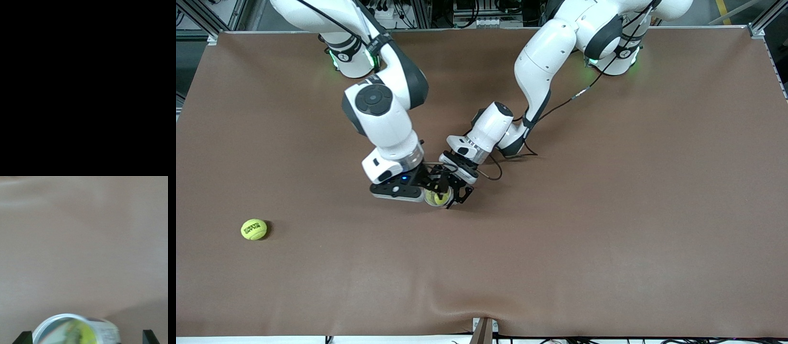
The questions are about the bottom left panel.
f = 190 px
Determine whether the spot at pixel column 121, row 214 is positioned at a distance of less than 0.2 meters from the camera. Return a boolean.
False
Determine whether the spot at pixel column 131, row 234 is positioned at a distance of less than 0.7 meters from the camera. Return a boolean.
True
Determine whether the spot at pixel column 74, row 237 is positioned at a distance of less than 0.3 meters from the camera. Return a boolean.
False
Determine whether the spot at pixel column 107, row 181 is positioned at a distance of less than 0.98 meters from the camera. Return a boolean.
True
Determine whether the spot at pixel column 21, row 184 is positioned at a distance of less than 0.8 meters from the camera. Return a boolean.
True
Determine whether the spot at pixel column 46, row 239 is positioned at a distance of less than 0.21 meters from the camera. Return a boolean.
False
